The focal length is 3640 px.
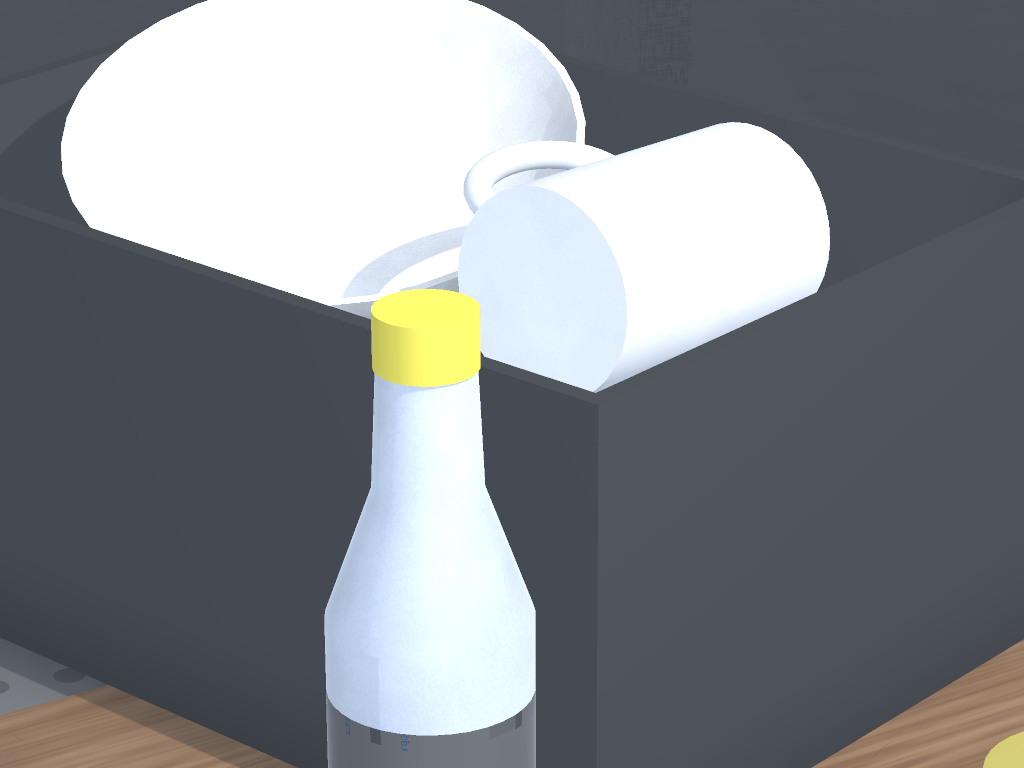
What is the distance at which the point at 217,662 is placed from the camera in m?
1.25

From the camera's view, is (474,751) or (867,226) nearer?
(474,751)

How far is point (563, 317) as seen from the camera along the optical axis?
1.19 m

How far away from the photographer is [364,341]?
1151 mm

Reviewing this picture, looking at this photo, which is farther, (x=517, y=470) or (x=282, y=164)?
(x=282, y=164)

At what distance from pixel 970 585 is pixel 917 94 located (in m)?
2.65

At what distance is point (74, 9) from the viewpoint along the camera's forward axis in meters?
4.19

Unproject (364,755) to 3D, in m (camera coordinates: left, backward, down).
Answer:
(0.041, -1.023, 0.104)

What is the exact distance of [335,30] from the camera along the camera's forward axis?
1380 millimetres

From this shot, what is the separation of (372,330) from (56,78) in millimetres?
442

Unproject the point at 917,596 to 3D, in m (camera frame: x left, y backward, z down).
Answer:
(-0.140, -1.259, 0.074)

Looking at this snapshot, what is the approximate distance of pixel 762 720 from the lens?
120.3 centimetres

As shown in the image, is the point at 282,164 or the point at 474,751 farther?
the point at 282,164

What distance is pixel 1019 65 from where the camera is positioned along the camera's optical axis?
3.98m

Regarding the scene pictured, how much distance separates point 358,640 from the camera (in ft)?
3.32

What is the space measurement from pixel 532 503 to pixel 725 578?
0.263ft

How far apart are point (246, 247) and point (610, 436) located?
0.27 meters
